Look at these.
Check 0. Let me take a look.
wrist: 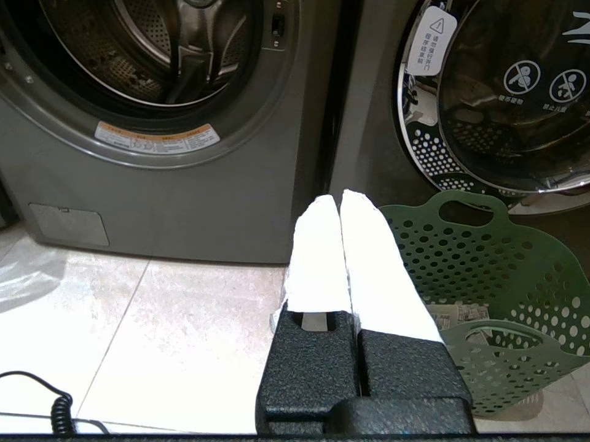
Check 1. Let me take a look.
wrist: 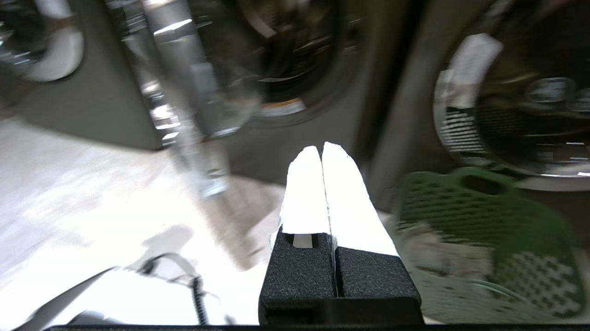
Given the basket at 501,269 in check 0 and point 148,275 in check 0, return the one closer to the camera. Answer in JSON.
{"estimate": "basket at 501,269 in check 0"}

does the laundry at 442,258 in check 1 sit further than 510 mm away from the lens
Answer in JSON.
{"estimate": true}

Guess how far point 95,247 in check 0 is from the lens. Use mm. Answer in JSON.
{"estimate_mm": 993}

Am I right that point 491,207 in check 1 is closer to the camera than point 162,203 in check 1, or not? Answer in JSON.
{"estimate": true}

